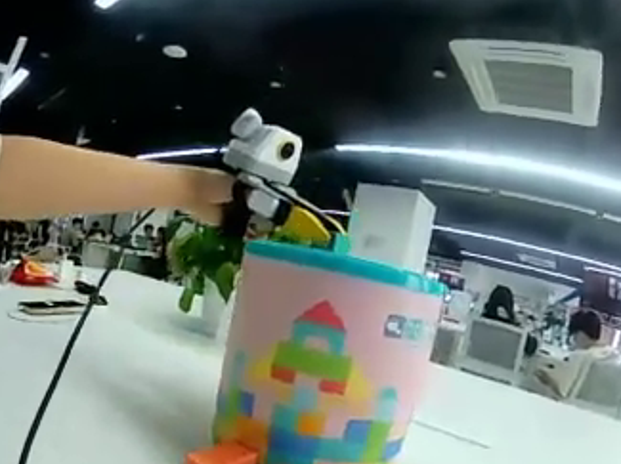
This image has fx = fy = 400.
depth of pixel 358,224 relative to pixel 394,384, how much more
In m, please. 5.81 metres
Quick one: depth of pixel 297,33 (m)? 2.87 metres
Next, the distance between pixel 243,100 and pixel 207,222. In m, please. 4.01 metres
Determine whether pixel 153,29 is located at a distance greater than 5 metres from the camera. No
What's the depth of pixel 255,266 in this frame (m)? 0.34 metres
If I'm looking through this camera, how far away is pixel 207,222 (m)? 0.48 metres
